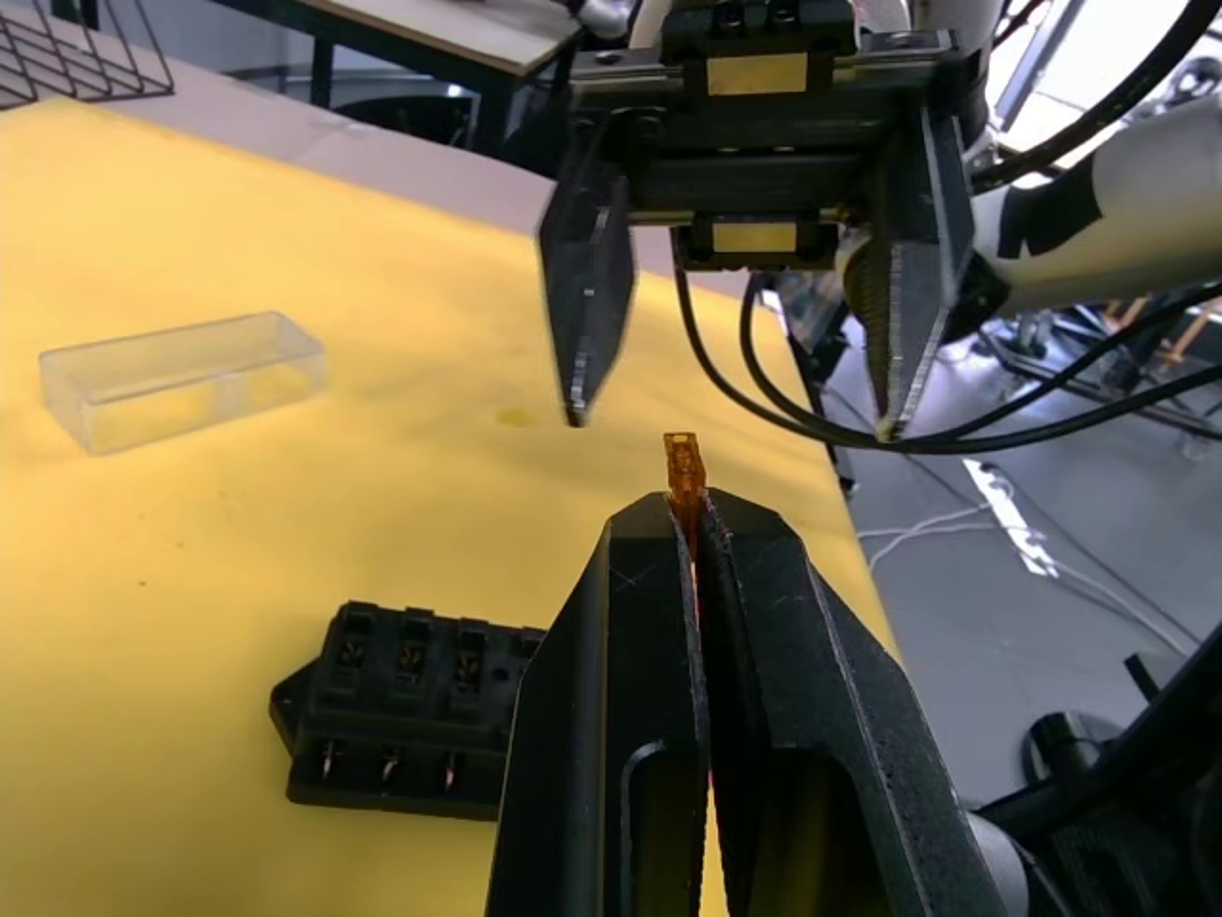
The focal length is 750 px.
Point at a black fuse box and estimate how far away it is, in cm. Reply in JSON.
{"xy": [396, 721], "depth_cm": 17.8}
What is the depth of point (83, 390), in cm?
24.8
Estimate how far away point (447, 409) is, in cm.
33.3
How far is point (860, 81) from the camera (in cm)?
14.2
